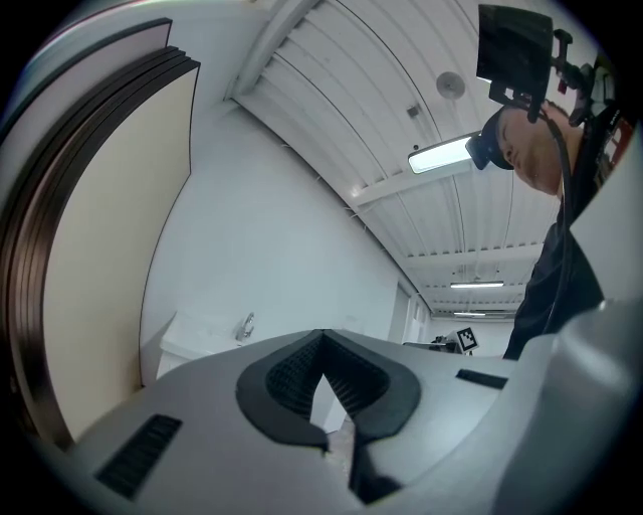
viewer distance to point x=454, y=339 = 0.3 m
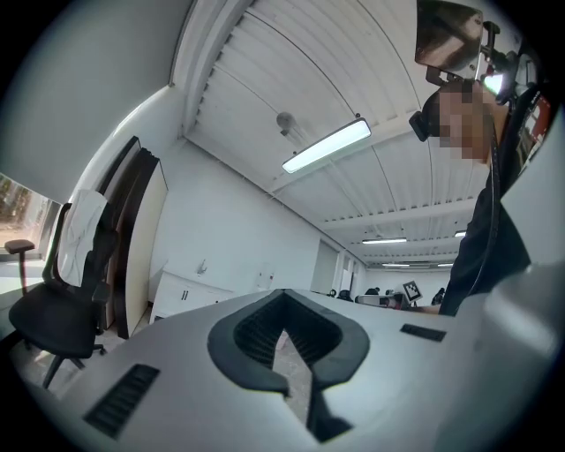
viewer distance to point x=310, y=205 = 3.3 m
